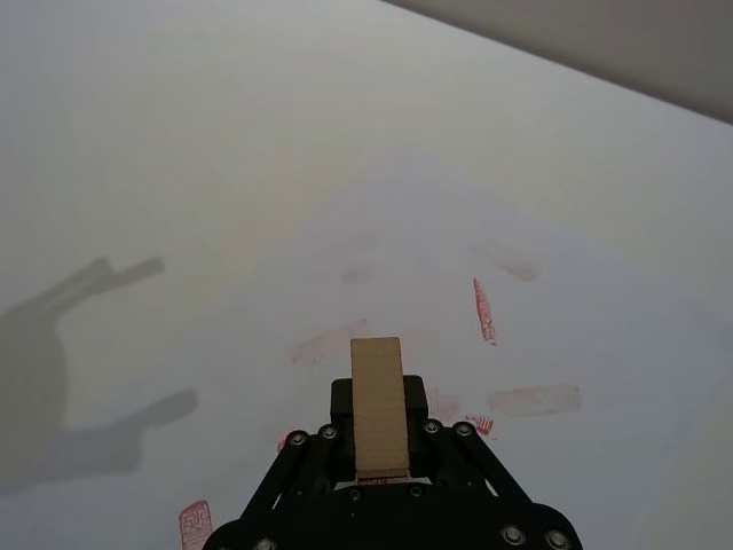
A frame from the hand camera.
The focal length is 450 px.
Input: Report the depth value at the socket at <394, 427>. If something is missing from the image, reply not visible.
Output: not visible
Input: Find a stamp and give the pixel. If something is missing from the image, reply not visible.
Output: <378, 401>
